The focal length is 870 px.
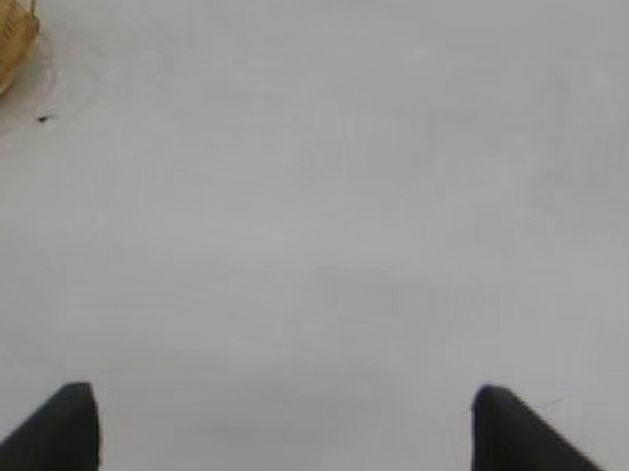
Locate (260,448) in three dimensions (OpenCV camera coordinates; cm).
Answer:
(-2.2, 8.5, 34.9)

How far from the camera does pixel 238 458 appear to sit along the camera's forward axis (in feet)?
1.135

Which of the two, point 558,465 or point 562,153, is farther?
point 562,153

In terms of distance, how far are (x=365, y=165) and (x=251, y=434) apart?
6.11 inches

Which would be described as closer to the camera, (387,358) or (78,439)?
(78,439)

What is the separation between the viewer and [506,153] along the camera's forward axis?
17.73 inches

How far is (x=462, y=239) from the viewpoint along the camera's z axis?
41.6 cm

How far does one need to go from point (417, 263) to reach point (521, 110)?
119mm

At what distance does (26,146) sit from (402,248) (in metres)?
0.197

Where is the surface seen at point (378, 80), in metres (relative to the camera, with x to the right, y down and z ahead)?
(0.035, -0.085, 0.477)

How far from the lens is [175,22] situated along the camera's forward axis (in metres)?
0.498

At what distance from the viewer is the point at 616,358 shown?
0.382 meters

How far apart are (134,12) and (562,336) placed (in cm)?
29.8

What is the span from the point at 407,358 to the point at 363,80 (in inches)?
6.77

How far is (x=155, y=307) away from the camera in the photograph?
1.264ft

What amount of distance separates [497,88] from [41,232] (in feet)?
0.827

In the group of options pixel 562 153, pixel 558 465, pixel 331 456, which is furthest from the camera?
pixel 562 153

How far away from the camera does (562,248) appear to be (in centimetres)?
41.6

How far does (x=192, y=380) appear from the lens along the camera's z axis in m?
0.365

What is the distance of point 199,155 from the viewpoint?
0.440 metres

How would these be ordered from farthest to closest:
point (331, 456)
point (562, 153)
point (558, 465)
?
point (562, 153) > point (331, 456) > point (558, 465)

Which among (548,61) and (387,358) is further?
(548,61)

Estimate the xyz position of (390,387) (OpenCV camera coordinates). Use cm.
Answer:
(3.2, 6.4, 36.8)
